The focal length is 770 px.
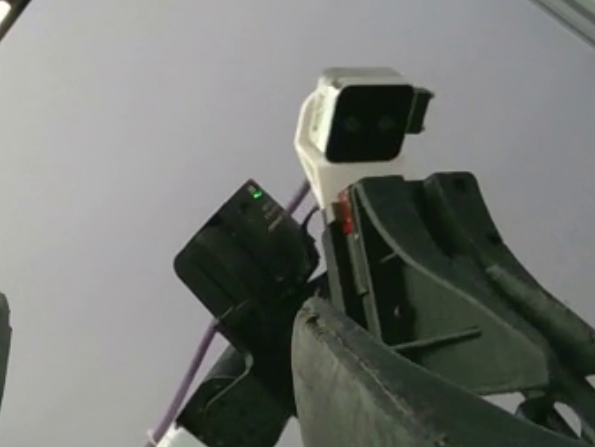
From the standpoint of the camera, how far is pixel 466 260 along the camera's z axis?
0.334 metres

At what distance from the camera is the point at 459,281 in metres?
0.316

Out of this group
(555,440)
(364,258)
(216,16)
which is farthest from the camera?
(216,16)

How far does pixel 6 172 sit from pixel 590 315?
28.43 inches

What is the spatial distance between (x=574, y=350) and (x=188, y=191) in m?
0.697

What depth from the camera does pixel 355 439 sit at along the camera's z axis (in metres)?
0.104

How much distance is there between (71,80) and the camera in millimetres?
927

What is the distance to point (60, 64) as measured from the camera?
926 millimetres

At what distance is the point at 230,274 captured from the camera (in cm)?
43.4

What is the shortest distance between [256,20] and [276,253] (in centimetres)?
56.1

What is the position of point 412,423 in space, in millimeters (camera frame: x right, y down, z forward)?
(12, 22, 87)

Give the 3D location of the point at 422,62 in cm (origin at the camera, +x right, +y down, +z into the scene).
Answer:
(14.2, -18.8, 93.1)

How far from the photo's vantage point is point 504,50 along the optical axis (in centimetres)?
93.1

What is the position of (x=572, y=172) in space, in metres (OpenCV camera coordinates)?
(0.308, -0.059, 0.938)

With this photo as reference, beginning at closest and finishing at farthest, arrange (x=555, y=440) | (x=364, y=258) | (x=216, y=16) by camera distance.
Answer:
(x=555, y=440) < (x=364, y=258) < (x=216, y=16)

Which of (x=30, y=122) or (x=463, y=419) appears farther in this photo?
(x=30, y=122)

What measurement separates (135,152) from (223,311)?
53.1cm

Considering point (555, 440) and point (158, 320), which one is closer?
point (555, 440)

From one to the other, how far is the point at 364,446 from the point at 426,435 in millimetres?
18

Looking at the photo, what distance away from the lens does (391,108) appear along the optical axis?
0.379 metres

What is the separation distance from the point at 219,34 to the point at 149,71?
9.8cm

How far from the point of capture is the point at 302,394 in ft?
0.456

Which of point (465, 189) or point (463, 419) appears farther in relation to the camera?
point (465, 189)
